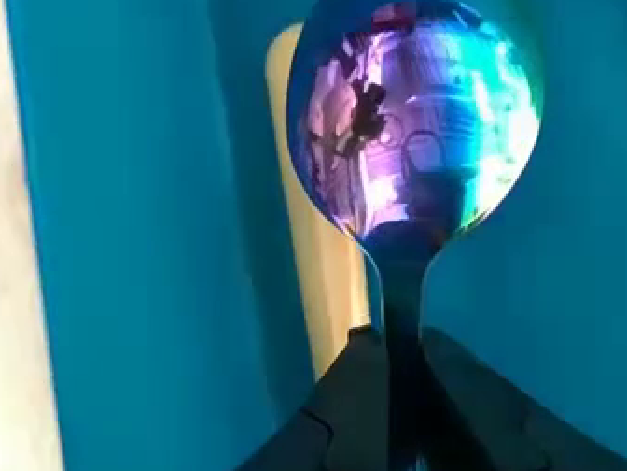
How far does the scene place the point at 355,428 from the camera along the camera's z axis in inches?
2.75

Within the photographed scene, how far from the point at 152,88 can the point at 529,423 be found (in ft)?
0.437

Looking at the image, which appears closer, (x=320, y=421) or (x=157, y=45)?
(x=320, y=421)

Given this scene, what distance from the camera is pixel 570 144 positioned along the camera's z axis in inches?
5.51

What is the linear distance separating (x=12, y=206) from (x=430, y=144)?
5.22 inches

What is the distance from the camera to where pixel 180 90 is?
0.541 ft

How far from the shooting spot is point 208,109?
0.533 ft

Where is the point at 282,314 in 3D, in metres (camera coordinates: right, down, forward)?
(-0.007, 0.020, 0.150)

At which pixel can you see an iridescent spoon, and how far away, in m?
(409, 111), 0.094 m

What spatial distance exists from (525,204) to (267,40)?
0.256 feet

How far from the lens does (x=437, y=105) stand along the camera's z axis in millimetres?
94

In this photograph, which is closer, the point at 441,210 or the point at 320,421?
the point at 320,421

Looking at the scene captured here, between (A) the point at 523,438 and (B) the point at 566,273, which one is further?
(B) the point at 566,273

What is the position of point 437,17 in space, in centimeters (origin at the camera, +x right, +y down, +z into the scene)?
(2.0, -3.4, 9.6)

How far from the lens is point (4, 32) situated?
18.4cm

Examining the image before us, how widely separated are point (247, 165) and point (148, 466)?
81 millimetres

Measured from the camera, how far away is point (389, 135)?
0.095 m

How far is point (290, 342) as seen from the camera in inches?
5.86
